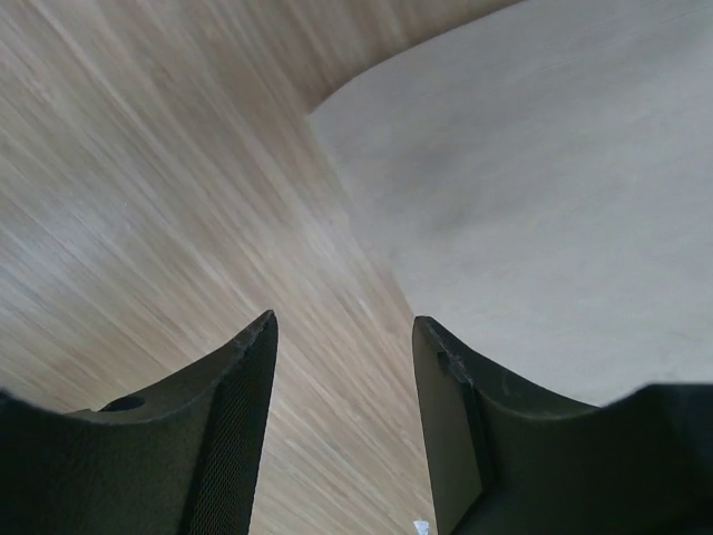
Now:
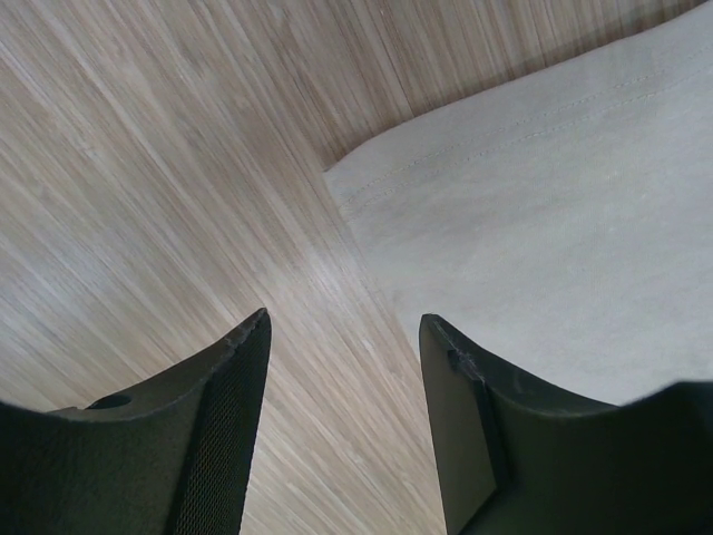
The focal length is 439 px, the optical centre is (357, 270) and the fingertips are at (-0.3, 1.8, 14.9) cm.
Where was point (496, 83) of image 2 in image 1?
[507, 3]
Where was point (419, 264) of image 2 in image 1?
[416, 218]
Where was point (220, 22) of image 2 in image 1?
out of view
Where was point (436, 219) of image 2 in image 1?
[433, 167]
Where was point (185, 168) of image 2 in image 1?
[154, 112]
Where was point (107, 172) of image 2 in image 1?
[68, 117]
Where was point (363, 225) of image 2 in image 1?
[353, 175]
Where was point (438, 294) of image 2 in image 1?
[437, 252]
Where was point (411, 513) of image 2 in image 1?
[411, 467]
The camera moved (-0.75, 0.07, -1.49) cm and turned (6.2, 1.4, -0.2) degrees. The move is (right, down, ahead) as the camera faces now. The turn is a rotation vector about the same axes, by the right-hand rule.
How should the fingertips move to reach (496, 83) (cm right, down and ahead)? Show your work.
In image 1: (507, 3)
Lens distortion: small
Without the rotation = (507, 3) rotated by (-6.2, -1.4, 0.2) degrees = (488, 66)
Parallax in y = 66 - 83 = -17 px
Pixels from centre = 66 - 270 = -204 px
Depth = (focal length * move down - pixels from centre * move ahead) / parallax = (439 * 0.07 - (-204) * (-1.49)) / (-17) = (30.73 - 303.96) / (-17) = -273.23 / (-17) = 16.1 cm
Right of the camera = (x - centre x) * depth / focal length = (496 - 357) * 16.1 / 439 = 5.1 cm
Down from the camera = (y - centre y) * depth / focal length = (83 - 270) * 16.1 / 439 = -6.9 cm
Offset = (right, down, depth) - fingertips = (5.1, -6.9, 16.1) - (-0.3, 1.8, 14.9) = (5.4, -8.7, 1.2) cm
Is that point where the fingertips would close? no
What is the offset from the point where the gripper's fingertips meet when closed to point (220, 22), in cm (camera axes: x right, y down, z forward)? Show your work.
In image 1: out of view, so can't triangulate
Depth by eye ≈ 14.6 cm
Right of the camera = (x - centre x) * depth / focal length = (220 - 357) * 14.6 / 439 = -4.6 cm
Down from the camera = (y - centre y) * depth / focal length = (22 - 270) * 14.6 / 439 = -8.2 cm
Offset = (right, down, depth) - fingertips = (-4.6, -8.2, 14.6) - (-0.3, 1.8, 14.9) = (-4.3, -10.0, -0.3) cm
Is that point where the fingertips would close? no
